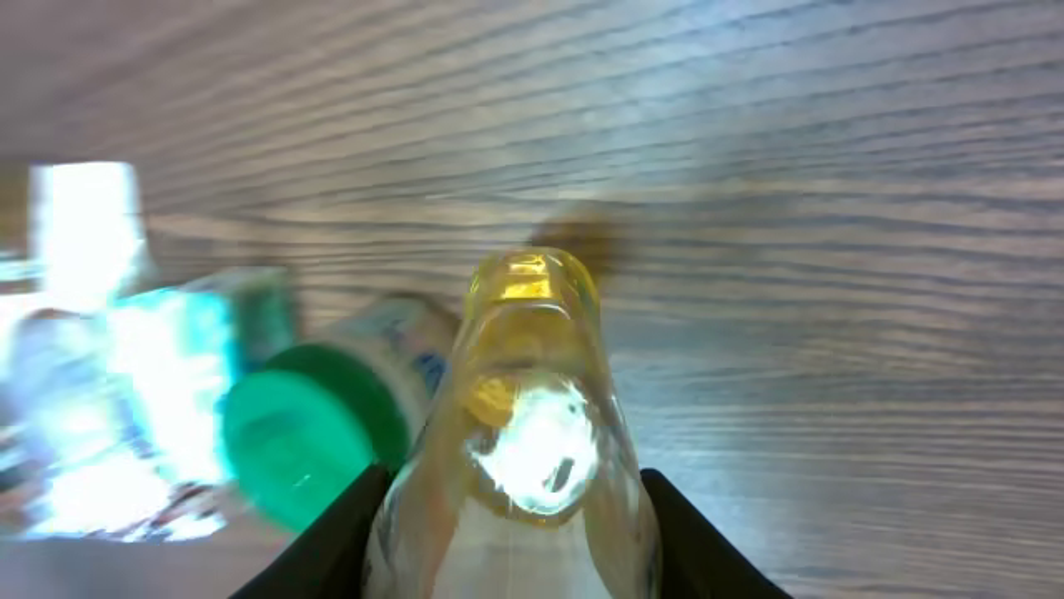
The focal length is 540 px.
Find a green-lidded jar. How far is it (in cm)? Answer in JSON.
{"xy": [326, 413], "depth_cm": 17.1}
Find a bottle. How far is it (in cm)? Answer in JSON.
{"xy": [516, 518], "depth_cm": 7.9}
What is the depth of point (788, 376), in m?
0.20
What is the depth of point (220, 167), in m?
0.26
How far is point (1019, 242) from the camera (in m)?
0.17
